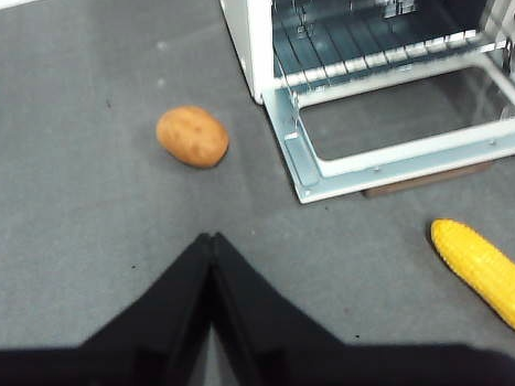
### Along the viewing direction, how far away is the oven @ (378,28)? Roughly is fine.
65 centimeters

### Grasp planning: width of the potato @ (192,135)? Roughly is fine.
9 centimeters

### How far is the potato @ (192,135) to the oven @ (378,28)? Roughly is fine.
29 centimeters

